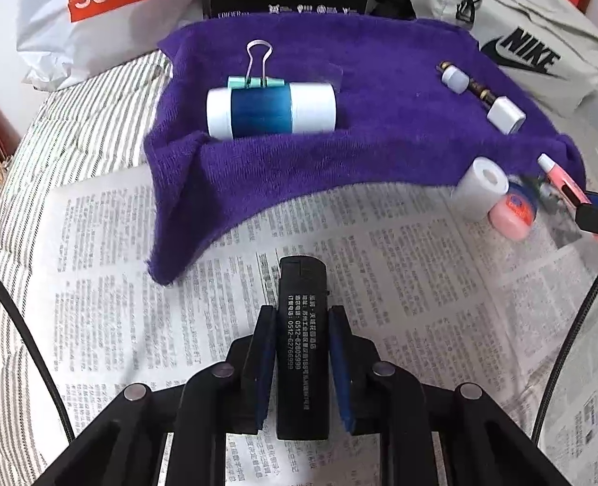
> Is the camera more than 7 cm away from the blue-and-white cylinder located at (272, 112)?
yes
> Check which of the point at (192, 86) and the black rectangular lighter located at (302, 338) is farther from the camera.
the point at (192, 86)
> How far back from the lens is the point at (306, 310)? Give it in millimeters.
~118 mm
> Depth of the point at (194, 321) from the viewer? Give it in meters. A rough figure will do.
~0.13 m
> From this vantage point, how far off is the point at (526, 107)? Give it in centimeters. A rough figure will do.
~21 cm
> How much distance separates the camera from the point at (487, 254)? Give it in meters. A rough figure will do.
~0.16 m
